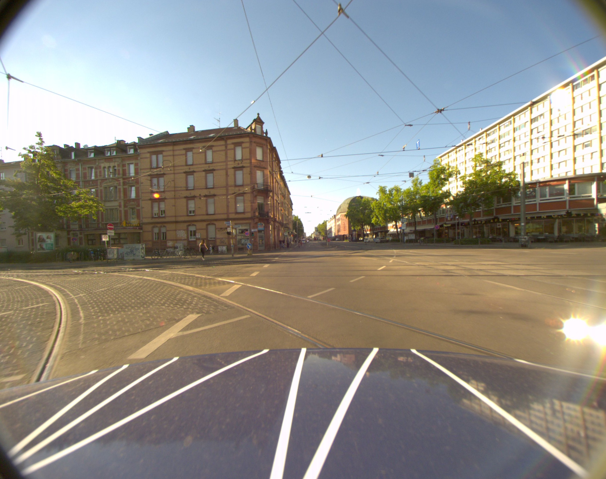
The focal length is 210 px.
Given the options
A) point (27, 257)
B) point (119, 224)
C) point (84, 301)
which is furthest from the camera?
point (119, 224)

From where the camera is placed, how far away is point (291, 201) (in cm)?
7195

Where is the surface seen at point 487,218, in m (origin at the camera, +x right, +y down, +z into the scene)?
(30.88, -3.88, 35.89)

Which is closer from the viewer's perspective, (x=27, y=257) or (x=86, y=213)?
(x=27, y=257)

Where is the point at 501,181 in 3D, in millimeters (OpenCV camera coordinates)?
(26876, -8155, 28953)

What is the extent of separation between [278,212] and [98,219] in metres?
28.6

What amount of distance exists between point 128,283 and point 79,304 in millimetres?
3041

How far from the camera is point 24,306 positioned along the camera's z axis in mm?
5744

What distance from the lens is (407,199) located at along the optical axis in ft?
159

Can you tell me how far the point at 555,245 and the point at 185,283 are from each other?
1727 centimetres

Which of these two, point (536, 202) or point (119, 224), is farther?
point (119, 224)

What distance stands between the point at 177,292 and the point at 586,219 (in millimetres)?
45850

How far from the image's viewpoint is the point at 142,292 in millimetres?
7031

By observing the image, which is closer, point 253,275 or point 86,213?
point 253,275

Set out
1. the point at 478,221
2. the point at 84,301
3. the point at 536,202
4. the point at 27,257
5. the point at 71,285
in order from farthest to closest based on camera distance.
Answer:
the point at 478,221 → the point at 536,202 → the point at 27,257 → the point at 71,285 → the point at 84,301

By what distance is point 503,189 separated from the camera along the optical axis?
115ft

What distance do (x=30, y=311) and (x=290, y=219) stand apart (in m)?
58.7

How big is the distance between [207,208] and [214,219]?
2128 millimetres

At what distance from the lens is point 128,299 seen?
6.22 metres

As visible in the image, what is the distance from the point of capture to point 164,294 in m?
6.68

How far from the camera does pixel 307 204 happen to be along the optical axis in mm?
55584

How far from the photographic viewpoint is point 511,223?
31.5m

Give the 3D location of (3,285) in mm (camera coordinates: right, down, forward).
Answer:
(-12692, 1861, 8989)
